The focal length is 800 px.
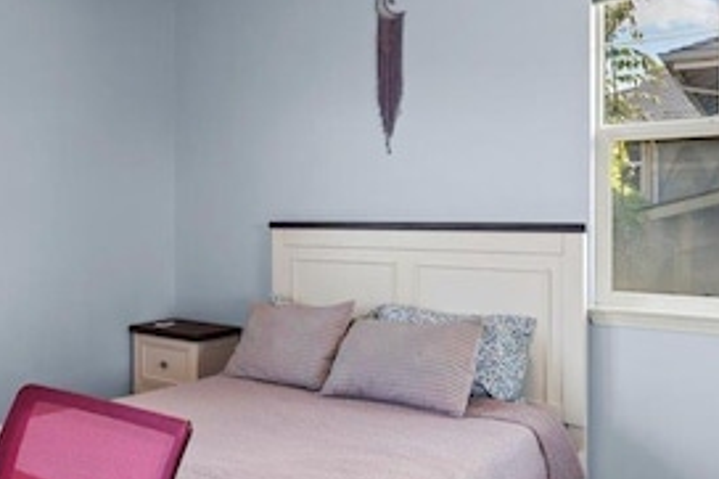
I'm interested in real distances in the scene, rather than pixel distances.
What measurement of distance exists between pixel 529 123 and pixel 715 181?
28.6 inches

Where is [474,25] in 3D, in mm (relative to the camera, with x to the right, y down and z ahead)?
(492, -979, 3796)

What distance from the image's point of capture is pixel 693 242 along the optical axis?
349 centimetres

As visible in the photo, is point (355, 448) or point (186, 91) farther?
point (186, 91)

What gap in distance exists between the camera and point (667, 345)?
11.3 ft

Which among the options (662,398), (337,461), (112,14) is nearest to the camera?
(337,461)

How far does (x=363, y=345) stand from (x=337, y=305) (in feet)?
1.33

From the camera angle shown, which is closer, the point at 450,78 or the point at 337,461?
the point at 337,461

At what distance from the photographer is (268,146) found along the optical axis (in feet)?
14.5

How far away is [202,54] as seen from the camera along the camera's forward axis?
4.66 meters

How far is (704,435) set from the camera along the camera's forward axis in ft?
11.1

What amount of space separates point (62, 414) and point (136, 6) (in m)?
3.63

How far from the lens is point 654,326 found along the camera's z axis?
3461 millimetres

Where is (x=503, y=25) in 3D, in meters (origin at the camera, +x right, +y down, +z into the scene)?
(0.61, -0.95, 3.72)

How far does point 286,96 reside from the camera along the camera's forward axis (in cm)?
434

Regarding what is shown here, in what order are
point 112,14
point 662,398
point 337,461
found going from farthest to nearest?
point 112,14 > point 662,398 > point 337,461

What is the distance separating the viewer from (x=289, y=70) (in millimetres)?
4330

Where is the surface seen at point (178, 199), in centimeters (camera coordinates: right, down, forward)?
(-113, -25, 482)

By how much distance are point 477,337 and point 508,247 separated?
50 centimetres

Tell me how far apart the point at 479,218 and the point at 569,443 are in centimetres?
102

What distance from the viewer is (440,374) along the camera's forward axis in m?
3.29

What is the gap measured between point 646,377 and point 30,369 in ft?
9.24

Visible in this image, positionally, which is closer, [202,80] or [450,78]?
[450,78]
